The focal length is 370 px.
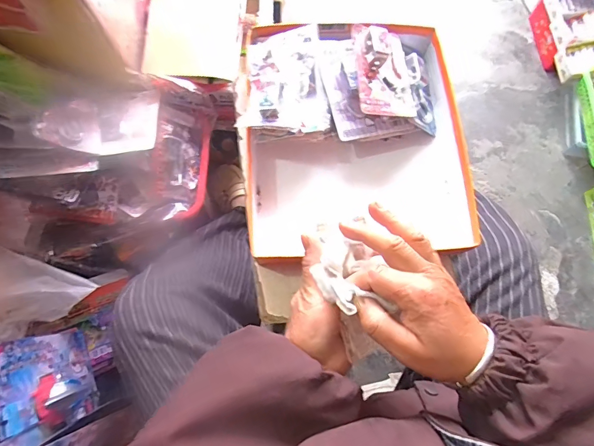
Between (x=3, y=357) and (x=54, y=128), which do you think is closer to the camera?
(x=3, y=357)

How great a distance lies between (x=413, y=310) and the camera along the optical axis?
0.893 feet

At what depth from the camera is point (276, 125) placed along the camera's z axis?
0.41m

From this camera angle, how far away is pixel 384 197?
487mm

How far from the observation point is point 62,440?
0.42 metres

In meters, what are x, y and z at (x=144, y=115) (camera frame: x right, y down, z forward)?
(-0.231, -0.163, 0.576)

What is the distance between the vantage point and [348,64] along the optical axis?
46.1 centimetres

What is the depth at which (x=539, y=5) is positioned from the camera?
977mm

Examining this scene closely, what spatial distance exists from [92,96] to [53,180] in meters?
0.14

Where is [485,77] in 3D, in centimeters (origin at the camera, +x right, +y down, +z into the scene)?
(56.1, -43.0, 107.8)

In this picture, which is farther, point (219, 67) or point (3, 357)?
point (219, 67)

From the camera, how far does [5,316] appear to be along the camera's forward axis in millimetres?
515

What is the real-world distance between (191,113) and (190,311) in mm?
325

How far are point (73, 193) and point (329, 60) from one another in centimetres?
40.2

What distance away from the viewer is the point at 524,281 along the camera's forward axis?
1.545 feet

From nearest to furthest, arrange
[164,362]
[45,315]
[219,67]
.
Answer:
[164,362] < [45,315] < [219,67]

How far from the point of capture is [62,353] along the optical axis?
54.6cm

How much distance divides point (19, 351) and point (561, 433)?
0.55m

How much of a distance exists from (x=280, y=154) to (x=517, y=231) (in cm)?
34.9

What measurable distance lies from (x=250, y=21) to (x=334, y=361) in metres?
0.60

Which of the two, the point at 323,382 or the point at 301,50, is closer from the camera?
the point at 323,382

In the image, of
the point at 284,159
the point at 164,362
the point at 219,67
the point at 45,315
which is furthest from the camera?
the point at 219,67

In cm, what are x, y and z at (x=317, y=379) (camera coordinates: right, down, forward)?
(1.6, 11.3, 26.8)
